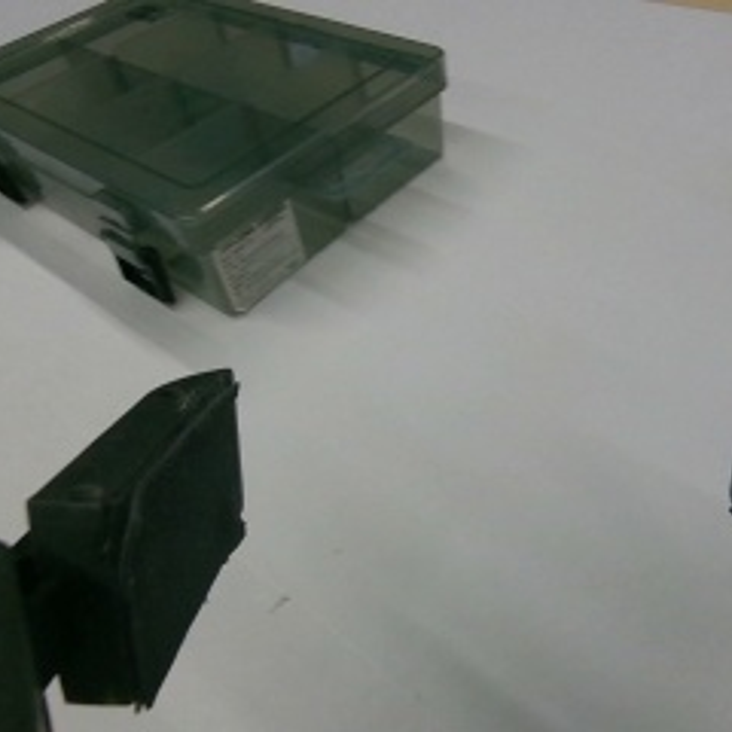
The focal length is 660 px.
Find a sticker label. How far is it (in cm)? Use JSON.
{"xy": [260, 254], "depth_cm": 23.2}
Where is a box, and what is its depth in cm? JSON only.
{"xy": [215, 126], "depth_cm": 24.1}
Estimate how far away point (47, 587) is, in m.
0.062
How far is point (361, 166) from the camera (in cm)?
25.2
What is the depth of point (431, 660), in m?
0.157
